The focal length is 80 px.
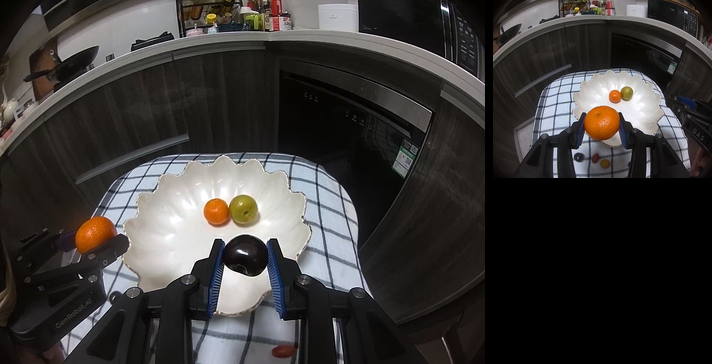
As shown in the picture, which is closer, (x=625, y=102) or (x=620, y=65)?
(x=625, y=102)

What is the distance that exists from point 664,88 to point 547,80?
89.2cm

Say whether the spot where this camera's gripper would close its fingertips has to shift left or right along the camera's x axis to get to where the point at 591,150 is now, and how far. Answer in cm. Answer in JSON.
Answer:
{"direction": "left", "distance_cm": 2.8}

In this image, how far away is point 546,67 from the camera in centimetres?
51.0

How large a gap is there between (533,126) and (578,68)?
2.695 ft

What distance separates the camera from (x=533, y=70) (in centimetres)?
44.4

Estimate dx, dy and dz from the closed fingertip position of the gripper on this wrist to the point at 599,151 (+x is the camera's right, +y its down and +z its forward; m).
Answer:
(-0.005, 0.128, 0.065)

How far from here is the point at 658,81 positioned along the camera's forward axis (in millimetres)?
501

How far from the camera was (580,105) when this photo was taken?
0.250 meters

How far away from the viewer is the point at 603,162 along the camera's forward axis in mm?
158

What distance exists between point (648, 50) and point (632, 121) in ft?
1.568

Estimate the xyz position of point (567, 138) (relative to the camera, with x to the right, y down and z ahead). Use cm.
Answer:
(-3.0, 3.9, 6.1)

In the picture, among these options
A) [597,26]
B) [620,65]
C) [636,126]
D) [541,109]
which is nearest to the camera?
[636,126]

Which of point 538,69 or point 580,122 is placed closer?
point 580,122

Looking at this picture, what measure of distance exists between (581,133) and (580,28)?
26.39 inches

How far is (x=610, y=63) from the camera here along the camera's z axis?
84.7cm

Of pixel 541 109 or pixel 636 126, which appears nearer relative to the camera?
pixel 636 126

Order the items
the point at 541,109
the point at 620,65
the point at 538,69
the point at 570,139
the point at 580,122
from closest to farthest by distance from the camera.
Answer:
the point at 570,139 < the point at 580,122 < the point at 541,109 < the point at 538,69 < the point at 620,65

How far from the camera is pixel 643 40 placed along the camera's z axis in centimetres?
43.4

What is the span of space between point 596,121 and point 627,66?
697 millimetres

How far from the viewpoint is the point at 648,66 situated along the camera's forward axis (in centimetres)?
52.0

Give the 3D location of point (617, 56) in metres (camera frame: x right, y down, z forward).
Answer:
(0.149, -0.346, 0.719)

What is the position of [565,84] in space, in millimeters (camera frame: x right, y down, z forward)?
(-175, -40, 376)

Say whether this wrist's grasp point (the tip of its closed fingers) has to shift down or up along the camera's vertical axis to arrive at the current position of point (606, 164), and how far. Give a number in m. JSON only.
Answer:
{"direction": "down", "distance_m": 0.142}

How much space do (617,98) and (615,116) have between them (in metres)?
0.197

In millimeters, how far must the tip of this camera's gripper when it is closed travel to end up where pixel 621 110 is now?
166

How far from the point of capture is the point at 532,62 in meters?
0.410
